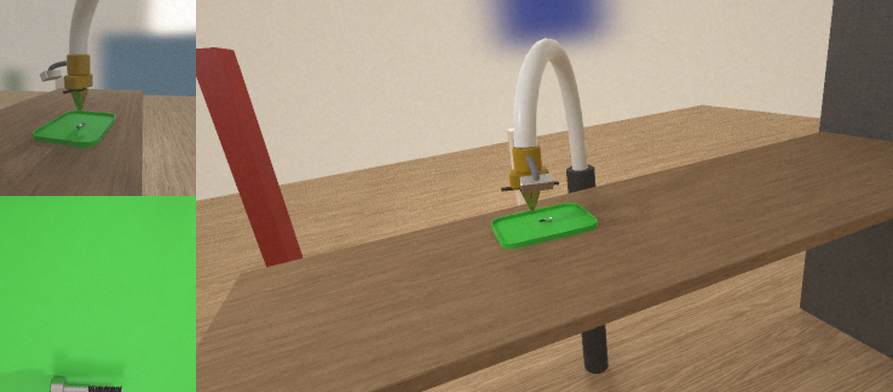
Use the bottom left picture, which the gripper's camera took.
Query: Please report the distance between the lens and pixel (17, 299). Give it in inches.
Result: approx. 5.5 in
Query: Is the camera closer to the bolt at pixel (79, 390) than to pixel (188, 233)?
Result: no
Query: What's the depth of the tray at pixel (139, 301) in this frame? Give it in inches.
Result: approx. 5.4 in
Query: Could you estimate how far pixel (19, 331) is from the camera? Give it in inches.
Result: approx. 5.8 in
